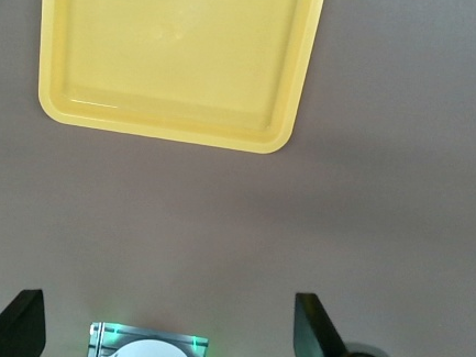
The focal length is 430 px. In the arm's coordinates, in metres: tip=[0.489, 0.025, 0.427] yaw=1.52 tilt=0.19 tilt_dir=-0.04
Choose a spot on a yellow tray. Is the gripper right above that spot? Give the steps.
Yellow tray: at (179, 22)
Where the gripper would land: (190, 96)
Error right in the image ~ -0.013 m
Error up in the image ~ 0.095 m
Image right, in the arm's axes = (cos(yaw), sin(yaw)) = (cos(1.52), sin(1.52)) = (0.051, 0.999)
Image up, in the arm's axes = (-sin(yaw), cos(yaw)) = (-0.999, 0.051)
Move = error right * image right + error up * image up = -0.013 * (0.051, 0.999) + 0.095 * (-0.999, 0.051) = (-0.096, -0.008) m
Target = tip + move = (0.489, 0.025) + (-0.096, -0.008) = (0.393, 0.017) m
Length of the move = sqrt((-0.096)**2 + (-0.008)**2) = 0.096 m
Lined up (within 0.02 m)? 0.096 >= 0.02, so no
